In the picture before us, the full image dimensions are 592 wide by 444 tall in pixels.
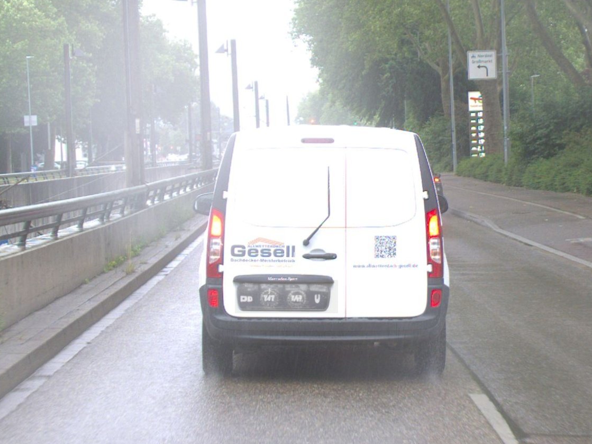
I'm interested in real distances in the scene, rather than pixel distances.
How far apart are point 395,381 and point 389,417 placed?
104 cm

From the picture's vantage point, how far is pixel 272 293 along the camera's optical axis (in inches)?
472

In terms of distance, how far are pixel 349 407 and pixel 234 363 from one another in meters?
0.88

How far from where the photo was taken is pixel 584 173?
54.1 meters

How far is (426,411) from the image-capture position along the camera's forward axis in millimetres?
11770

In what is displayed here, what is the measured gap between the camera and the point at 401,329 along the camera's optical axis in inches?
472

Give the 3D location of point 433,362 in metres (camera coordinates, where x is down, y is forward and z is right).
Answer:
(0.95, 12.41, 0.94)

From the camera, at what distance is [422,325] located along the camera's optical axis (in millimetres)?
12005

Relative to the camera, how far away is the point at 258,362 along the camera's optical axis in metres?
12.5

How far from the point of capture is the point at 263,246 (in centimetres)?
1199

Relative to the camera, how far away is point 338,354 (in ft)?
39.2

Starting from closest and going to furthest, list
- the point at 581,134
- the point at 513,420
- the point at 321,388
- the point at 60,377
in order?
the point at 513,420 < the point at 321,388 < the point at 60,377 < the point at 581,134

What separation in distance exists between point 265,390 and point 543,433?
2.16m

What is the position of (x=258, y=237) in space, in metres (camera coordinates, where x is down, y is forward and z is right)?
(0.11, 12.01, -0.24)

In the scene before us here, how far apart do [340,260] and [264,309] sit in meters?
0.60

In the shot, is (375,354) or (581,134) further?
(581,134)

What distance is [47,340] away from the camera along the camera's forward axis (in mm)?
14781

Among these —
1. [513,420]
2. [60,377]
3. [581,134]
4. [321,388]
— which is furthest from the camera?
[581,134]

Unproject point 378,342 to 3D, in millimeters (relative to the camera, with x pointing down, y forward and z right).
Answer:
(784, 11946, 543)

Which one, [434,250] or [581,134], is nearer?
[434,250]

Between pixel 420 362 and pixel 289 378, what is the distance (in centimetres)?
97

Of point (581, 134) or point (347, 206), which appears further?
point (581, 134)

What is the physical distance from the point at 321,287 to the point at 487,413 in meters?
1.40
